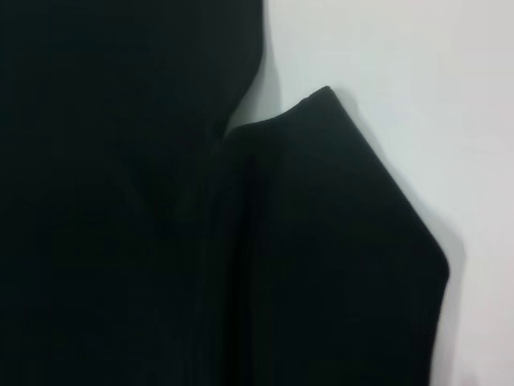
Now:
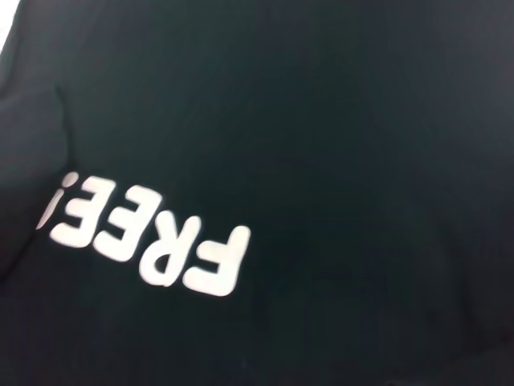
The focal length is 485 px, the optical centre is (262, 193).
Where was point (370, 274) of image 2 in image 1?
[88, 238]
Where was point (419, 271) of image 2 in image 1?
[128, 215]
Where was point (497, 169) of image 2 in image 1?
[175, 93]
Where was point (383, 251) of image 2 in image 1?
[96, 211]
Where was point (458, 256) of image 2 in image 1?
[157, 186]
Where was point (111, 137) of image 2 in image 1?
out of view
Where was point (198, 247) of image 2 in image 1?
out of view
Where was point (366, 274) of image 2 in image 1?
[85, 239]
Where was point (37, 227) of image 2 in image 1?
out of view
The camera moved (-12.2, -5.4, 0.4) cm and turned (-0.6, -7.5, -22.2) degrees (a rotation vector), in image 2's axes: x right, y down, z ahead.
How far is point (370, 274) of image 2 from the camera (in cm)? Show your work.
In image 1: (88, 238)
Lens distortion: small
Without the rotation = (88, 238) rotated by (0.6, 7.5, 22.2) degrees = (152, 177)
Shift in x = 152 - 370 = -218 px
Pixels from centre = 152 - 262 = -110 px
Depth = (focal length * move right - pixels from centre * move ahead) / shift = (485 * (-12.2) - (-110) * 0.4) / (-218) = (-5917 - (-44)) / (-218) = -5873 / (-218) = 26.9 cm
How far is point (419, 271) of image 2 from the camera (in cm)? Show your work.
In image 1: (128, 215)
Lens distortion: small
Without the rotation = (128, 215) rotated by (0.6, 7.5, 22.2) degrees = (195, 171)
Shift in x = 195 - 419 = -224 px
Pixels from centre = 195 - 262 = -67 px
Depth = (focal length * move right - pixels from centre * move ahead) / shift = (485 * (-12.2) - (-67) * 0.4) / (-224) = (-5917 - (-26.8)) / (-224) = -5890.2 / (-224) = 26.3 cm
